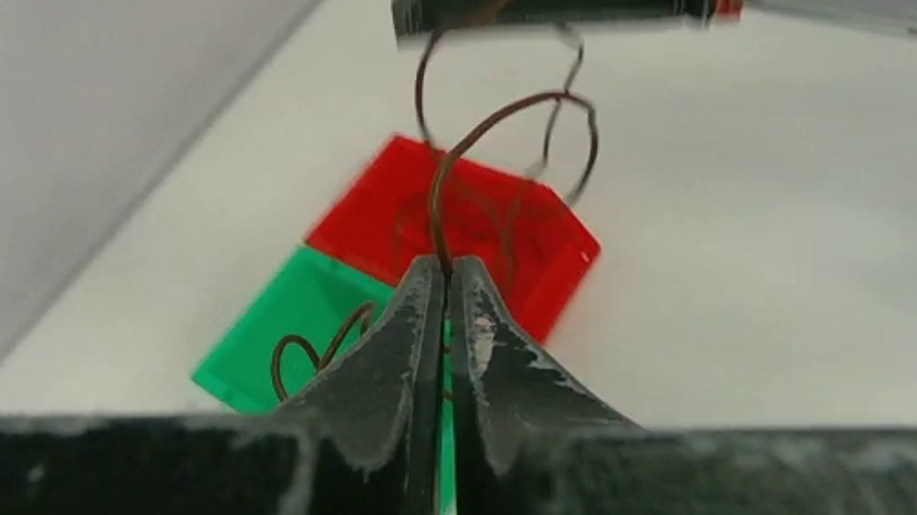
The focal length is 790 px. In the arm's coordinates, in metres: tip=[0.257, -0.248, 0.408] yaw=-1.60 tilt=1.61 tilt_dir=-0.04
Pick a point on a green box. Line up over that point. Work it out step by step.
Green box: at (313, 294)
Going straight down, the gripper lands: below the image
Gap right in the image ≈ -0.169 m
Gap up in the image ≈ 0.234 m
Image right, in the arm's axes = (cos(yaw), sin(yaw)) = (cos(-1.60), sin(-1.60)) = (-0.029, -1.000)
Image up, in the arm's axes = (-sin(yaw), cos(yaw)) = (1.000, -0.029)
Move = gap right × image right + gap up × image up = -0.169 × (-0.029, -1.000) + 0.234 × (1.000, -0.029) = (0.239, 0.162) m
New position = tip + move = (0.257, -0.248) + (0.239, 0.162) = (0.496, -0.086) m
Length of the move = √(0.239² + 0.162²) = 0.289 m
Lined up to begin with (within 0.02 m)? 0.289 ≥ 0.02, so no
